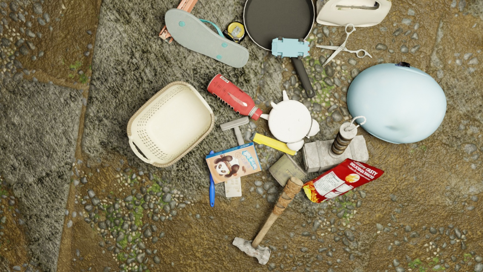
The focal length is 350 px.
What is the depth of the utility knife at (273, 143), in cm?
106.7
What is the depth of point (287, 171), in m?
0.999
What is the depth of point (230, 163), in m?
1.034
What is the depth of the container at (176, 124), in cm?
101.6
